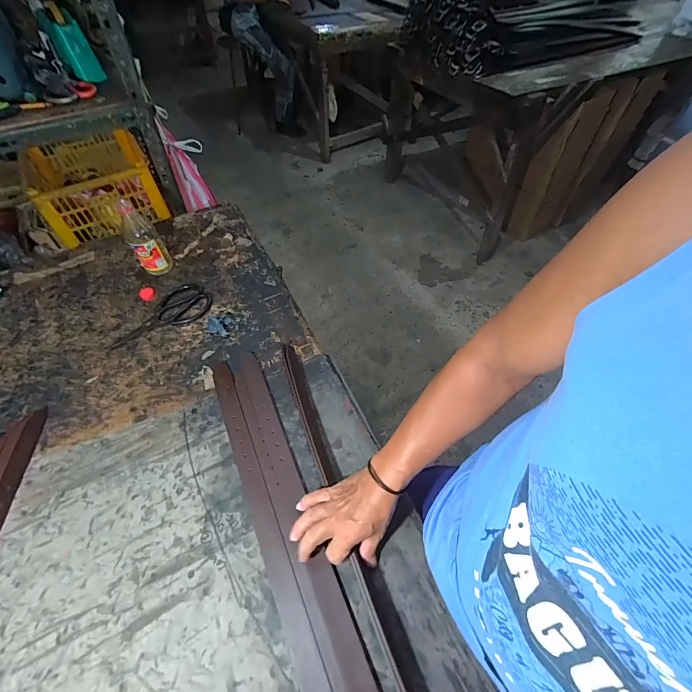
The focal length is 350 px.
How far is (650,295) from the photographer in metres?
0.171

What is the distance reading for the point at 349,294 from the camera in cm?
191.5

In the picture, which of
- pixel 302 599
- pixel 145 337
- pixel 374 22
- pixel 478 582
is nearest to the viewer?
pixel 478 582

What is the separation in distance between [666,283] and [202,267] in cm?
84.8

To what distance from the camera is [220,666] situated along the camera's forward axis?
419 mm

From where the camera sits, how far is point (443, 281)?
1.980 meters

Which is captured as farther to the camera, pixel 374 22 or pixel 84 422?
pixel 374 22

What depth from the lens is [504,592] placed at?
0.261 metres

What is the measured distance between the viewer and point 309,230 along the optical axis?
220.1 centimetres

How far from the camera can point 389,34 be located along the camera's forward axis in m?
2.092

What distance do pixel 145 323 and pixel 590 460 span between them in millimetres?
784

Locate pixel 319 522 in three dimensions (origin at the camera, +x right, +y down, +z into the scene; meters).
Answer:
(-0.035, 0.231, 0.453)

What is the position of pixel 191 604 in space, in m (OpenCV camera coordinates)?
(-0.205, 0.341, 0.456)

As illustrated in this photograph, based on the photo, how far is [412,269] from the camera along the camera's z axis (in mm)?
2085

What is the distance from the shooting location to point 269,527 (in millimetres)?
508

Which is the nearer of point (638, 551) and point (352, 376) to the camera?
point (638, 551)

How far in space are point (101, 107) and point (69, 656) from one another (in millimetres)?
944

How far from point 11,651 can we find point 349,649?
421mm

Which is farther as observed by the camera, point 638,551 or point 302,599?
point 302,599

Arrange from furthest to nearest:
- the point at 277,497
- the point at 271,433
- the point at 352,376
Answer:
the point at 352,376
the point at 271,433
the point at 277,497

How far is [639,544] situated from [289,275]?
196.0 cm

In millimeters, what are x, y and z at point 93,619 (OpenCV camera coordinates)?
(-327, 355, 447)

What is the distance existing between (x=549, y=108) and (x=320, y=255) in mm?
1307
